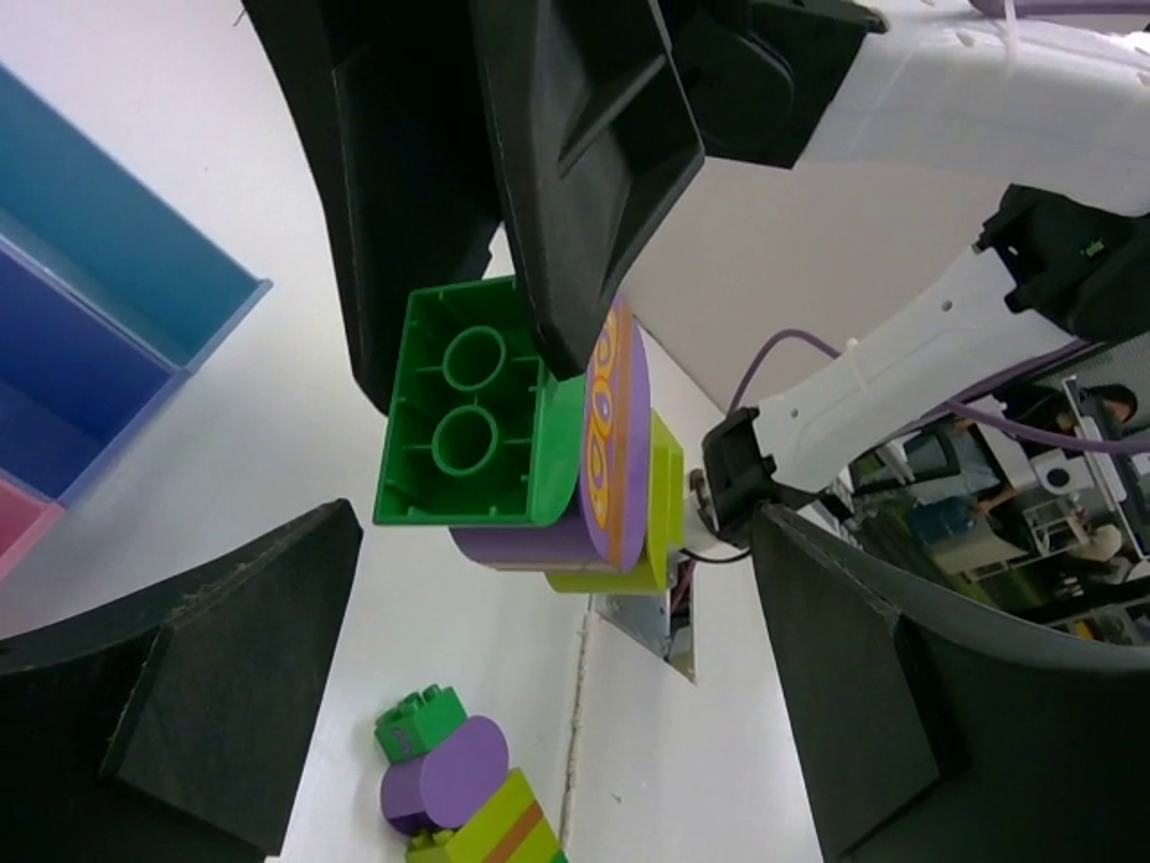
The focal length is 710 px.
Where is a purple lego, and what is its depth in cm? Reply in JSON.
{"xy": [433, 791], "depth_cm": 33.3}
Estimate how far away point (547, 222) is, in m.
0.114
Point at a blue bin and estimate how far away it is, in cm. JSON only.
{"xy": [121, 250], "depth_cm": 33.1}
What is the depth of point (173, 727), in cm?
8.4
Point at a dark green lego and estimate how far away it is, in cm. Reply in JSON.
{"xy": [428, 714], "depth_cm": 35.1}
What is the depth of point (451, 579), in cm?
44.2
